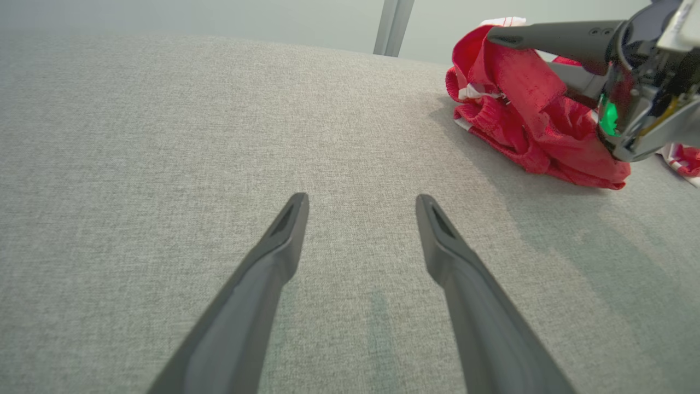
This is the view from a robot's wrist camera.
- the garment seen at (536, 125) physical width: 6.9 cm.
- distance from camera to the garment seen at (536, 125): 19.7 cm.
